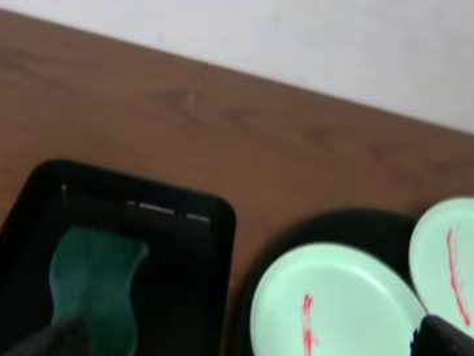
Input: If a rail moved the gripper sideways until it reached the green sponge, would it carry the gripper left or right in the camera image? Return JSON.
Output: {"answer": "left"}
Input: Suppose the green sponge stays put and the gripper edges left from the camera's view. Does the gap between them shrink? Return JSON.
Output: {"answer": "yes"}
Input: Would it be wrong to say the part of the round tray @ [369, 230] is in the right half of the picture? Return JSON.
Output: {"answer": "no"}
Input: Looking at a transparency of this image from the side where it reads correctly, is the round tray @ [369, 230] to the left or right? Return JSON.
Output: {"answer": "right"}
